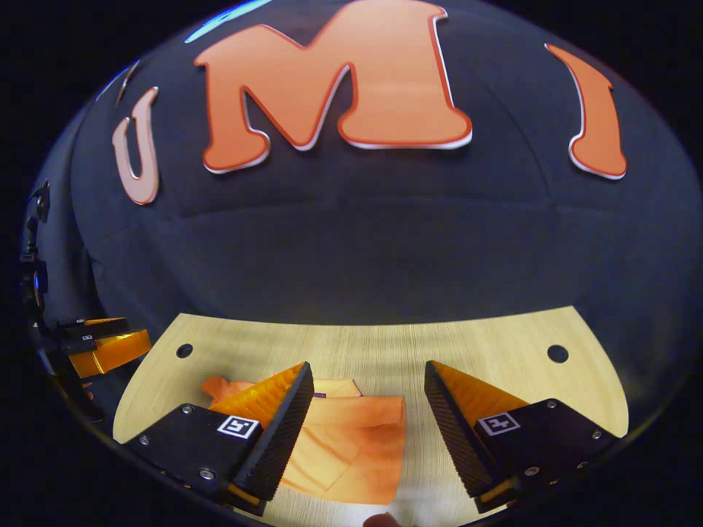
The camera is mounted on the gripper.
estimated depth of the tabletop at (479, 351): 36 centimeters
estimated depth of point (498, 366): 32 centimeters
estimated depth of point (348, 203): 30 centimeters
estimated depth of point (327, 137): 24 centimeters
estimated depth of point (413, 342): 42 centimeters
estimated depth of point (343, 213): 31 centimeters
